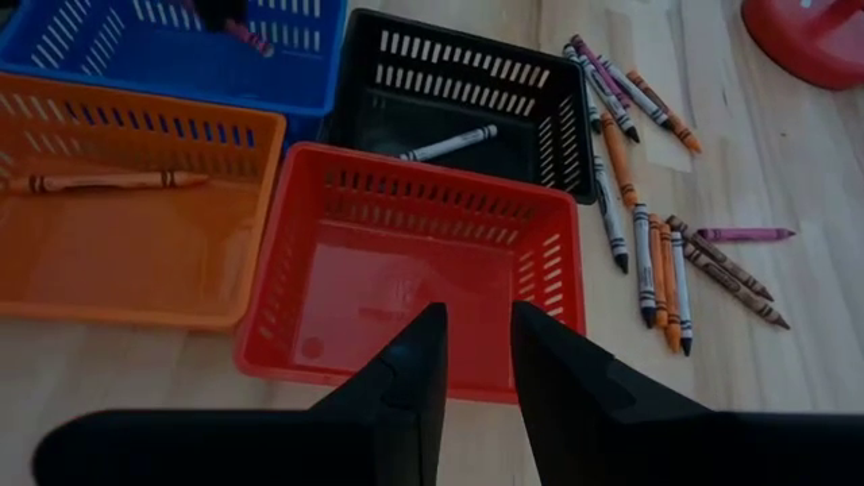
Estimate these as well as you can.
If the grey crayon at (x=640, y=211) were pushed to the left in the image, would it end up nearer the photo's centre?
yes

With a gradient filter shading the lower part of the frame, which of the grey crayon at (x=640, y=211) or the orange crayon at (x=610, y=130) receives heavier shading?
the grey crayon

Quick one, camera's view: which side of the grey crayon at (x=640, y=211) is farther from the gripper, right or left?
right

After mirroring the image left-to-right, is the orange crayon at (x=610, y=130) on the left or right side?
left

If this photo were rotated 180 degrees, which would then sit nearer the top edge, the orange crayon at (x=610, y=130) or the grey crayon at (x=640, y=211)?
the grey crayon

